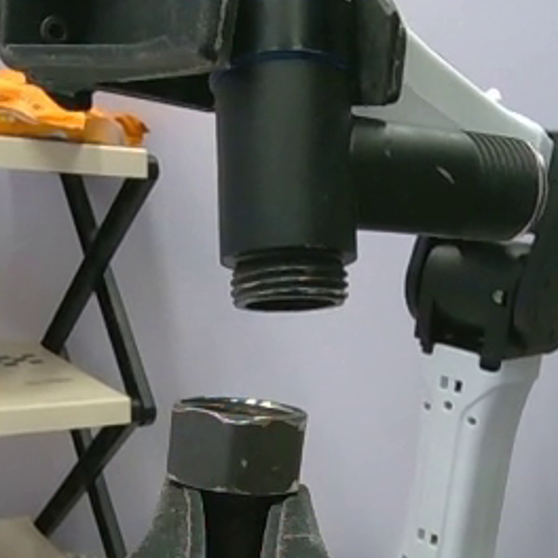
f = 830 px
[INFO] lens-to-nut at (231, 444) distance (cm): 12.8
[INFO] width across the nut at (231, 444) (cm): 1.5
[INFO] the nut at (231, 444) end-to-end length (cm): 2.2
